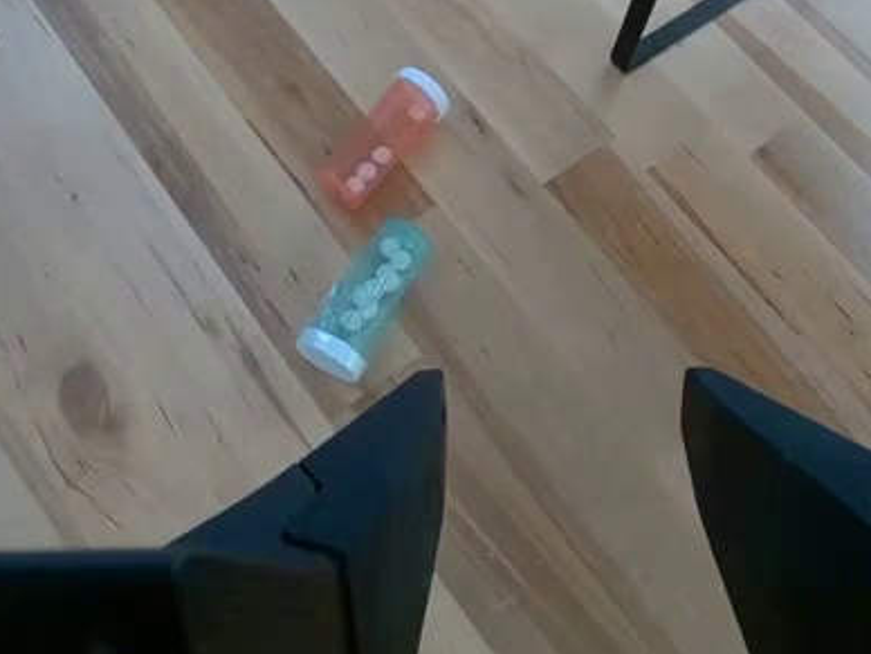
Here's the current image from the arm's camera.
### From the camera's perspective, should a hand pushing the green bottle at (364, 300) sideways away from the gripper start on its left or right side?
right

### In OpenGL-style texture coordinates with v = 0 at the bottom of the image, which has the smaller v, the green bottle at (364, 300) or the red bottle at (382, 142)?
the green bottle

